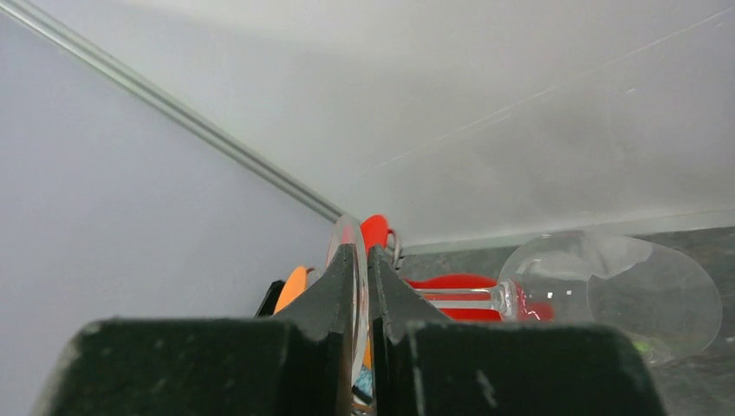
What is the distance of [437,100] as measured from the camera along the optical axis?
453 millimetres

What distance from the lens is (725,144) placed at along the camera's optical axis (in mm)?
360

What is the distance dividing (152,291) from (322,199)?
0.367 metres

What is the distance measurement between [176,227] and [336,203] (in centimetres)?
32.0

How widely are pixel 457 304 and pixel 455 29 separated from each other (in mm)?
262

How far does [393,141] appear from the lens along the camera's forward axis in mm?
559

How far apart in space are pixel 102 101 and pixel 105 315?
0.363 meters

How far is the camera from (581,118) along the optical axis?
15.64 inches

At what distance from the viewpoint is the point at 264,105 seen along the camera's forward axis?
0.599 metres

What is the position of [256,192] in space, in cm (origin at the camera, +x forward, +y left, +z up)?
(77.1, 22.5, 3.4)

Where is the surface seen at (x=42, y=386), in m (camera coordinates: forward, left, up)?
(0.551, 0.479, -0.263)

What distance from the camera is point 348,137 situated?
589 mm

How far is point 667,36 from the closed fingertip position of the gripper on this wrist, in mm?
326

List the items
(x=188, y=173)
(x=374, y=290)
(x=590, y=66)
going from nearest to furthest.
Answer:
(x=374, y=290), (x=590, y=66), (x=188, y=173)

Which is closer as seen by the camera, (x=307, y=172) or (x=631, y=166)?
(x=631, y=166)

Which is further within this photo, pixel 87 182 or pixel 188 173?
pixel 188 173

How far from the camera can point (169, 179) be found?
2.252 feet

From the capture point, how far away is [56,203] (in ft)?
1.943

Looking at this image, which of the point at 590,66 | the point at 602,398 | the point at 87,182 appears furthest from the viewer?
the point at 87,182

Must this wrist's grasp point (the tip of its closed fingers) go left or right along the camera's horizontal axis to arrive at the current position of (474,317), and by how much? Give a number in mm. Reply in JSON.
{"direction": "right", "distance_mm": 82}

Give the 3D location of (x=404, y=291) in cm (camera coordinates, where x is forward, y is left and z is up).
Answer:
(9.4, -1.0, -2.1)

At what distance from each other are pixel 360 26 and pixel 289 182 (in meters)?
0.443

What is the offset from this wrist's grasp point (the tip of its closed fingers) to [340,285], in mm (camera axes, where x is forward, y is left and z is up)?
(-51, 5, -3)

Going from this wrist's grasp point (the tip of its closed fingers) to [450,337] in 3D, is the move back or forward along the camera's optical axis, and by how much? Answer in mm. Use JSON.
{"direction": "back", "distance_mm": 116}

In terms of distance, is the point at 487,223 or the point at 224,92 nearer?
the point at 224,92

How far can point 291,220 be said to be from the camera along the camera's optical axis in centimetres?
80.5

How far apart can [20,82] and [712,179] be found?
3.125 ft
